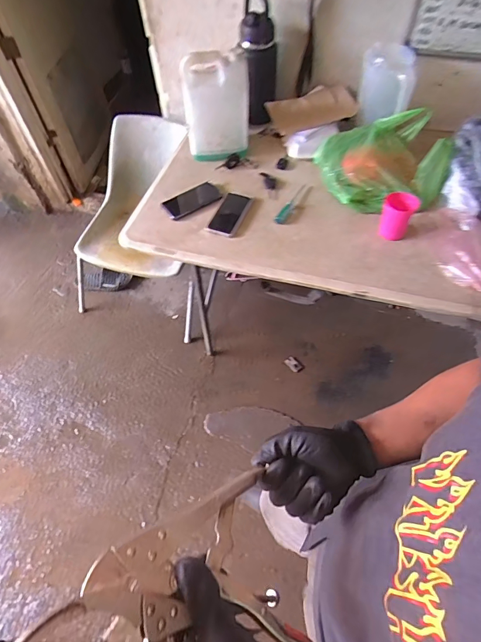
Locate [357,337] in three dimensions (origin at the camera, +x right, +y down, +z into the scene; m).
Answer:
(0.576, 0.079, 1.851)

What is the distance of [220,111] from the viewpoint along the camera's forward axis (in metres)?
1.123

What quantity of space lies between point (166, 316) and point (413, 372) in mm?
1144

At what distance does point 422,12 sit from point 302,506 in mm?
1331

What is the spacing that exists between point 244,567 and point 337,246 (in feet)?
3.400

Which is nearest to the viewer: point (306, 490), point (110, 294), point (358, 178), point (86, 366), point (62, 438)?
point (306, 490)

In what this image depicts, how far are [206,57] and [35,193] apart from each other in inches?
57.79

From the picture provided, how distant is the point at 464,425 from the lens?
0.289 metres

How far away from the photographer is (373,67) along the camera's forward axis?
104.5 cm

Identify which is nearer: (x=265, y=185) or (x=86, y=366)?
(x=265, y=185)

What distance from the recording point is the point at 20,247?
205.5 centimetres

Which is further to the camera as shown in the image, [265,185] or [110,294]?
[110,294]

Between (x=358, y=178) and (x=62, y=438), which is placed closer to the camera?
(x=358, y=178)

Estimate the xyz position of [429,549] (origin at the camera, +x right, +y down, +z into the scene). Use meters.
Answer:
(0.131, 0.158, 0.260)

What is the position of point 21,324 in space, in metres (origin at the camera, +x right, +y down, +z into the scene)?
(-1.038, 0.015, 1.791)

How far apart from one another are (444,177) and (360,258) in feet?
1.297

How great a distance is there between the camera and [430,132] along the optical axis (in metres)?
1.263

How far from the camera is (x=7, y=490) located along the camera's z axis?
137.8 centimetres

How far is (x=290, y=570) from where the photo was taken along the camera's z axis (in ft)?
3.923

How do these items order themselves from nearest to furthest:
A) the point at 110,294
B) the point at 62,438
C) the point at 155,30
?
the point at 155,30 → the point at 62,438 → the point at 110,294

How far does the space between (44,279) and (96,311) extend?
371 millimetres

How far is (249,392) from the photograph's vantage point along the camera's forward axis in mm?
1566

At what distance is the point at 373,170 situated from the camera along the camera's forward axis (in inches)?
40.10
